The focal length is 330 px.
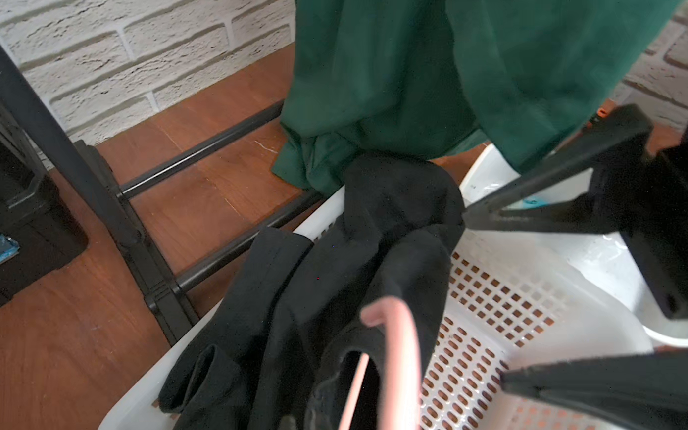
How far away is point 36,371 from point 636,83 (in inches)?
37.01

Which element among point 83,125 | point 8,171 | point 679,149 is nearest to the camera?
point 679,149

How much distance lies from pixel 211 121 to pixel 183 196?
0.482 ft

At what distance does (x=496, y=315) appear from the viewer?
1.145 ft

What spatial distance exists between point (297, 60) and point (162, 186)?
245 millimetres

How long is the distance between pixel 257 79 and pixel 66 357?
1.573 feet

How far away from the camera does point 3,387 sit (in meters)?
0.299

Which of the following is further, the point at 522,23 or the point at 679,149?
the point at 522,23

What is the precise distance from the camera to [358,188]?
324 mm

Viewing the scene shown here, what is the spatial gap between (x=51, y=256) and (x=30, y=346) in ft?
0.314

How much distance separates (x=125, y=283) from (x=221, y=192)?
0.529 feet

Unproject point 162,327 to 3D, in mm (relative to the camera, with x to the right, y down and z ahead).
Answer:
(-186, 108, 315)

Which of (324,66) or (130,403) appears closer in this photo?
(130,403)

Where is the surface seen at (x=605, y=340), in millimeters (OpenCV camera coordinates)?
(201, 93, 280)

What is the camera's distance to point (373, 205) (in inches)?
12.59

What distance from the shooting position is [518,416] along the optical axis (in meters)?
0.282

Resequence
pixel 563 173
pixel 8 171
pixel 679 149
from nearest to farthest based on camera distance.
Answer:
pixel 679 149 → pixel 563 173 → pixel 8 171

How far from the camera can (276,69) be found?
0.612 meters

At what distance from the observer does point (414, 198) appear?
0.336 meters

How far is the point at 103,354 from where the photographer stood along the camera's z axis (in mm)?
325

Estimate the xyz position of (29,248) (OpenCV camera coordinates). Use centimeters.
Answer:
(-32.8, 3.2, 30.9)

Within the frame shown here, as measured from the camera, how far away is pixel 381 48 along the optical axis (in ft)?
0.989

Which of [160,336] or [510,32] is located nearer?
[510,32]
